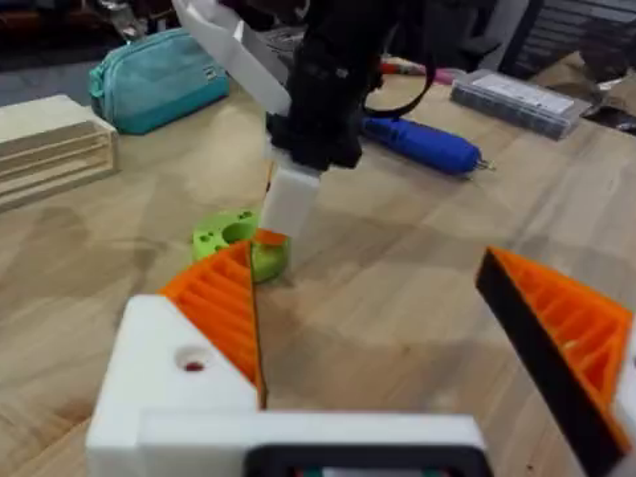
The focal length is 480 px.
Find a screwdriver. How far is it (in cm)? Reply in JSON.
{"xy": [427, 145], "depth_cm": 61.1}
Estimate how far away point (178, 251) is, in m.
0.441
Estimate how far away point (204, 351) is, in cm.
14.5
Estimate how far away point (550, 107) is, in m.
0.755
